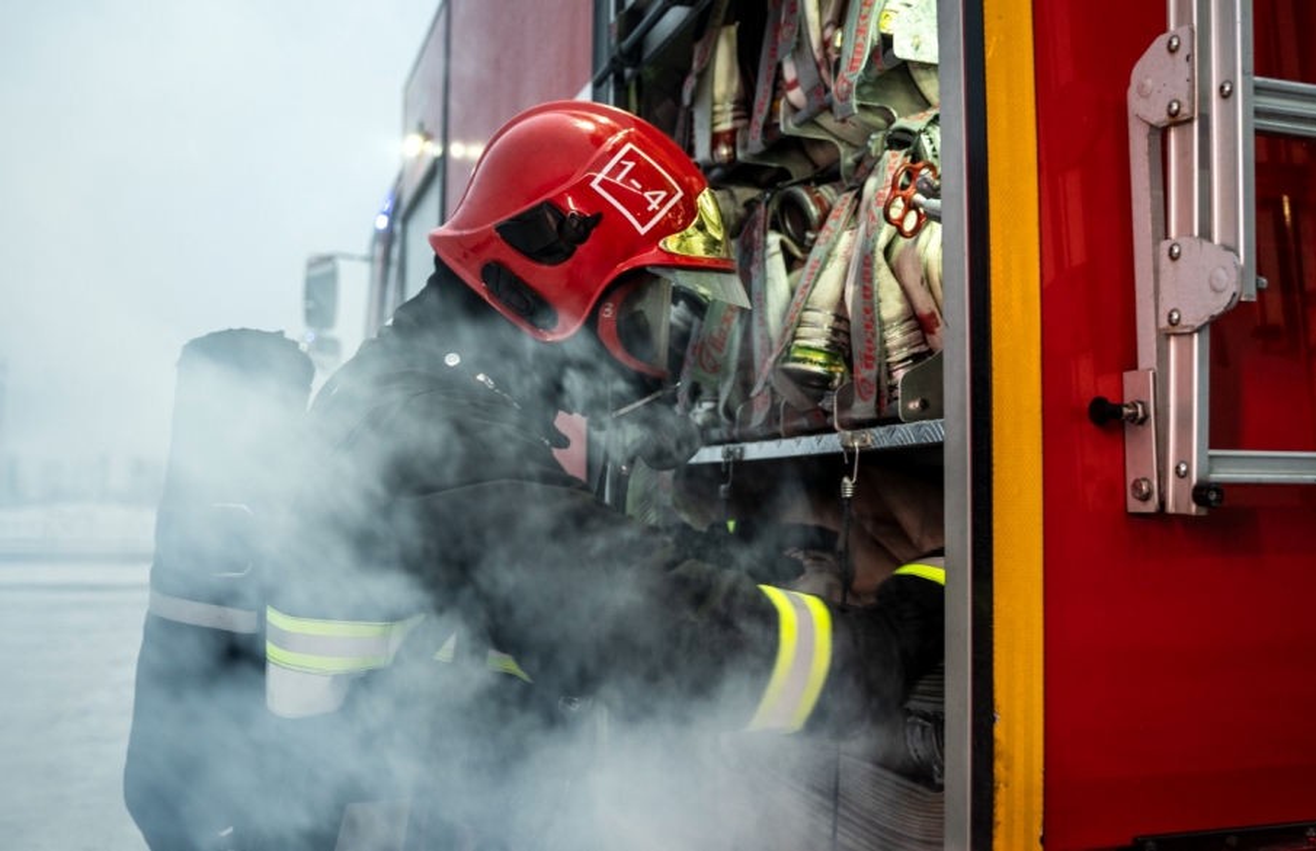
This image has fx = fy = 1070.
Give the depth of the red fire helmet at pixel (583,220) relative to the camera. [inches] Somewhere near 46.4in.
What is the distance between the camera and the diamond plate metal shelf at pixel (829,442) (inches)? Close to 49.4in.
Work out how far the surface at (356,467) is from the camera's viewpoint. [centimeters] The depth is 94.4cm.
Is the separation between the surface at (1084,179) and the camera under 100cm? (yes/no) Yes.
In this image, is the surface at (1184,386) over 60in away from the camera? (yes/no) No.
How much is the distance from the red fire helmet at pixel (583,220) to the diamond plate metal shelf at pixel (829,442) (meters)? About 0.381m.
